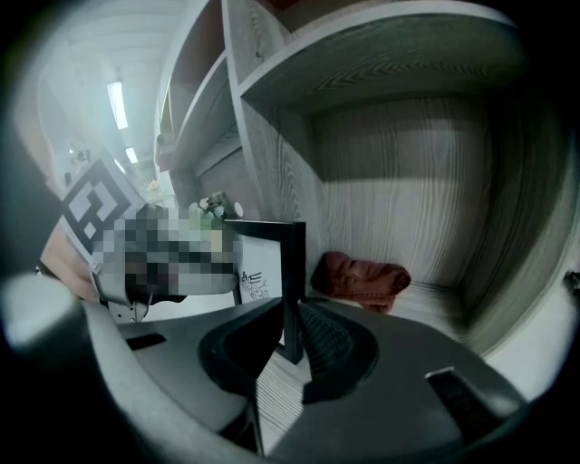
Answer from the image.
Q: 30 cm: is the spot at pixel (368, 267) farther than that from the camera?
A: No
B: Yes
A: A
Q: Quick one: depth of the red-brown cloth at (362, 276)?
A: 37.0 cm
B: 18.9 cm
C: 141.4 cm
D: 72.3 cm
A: B
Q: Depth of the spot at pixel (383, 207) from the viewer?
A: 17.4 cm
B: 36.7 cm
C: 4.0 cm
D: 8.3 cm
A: A
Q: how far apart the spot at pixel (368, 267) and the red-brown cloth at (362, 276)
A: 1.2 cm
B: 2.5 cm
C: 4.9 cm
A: B
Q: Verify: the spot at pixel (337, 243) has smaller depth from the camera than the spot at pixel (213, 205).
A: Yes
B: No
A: A
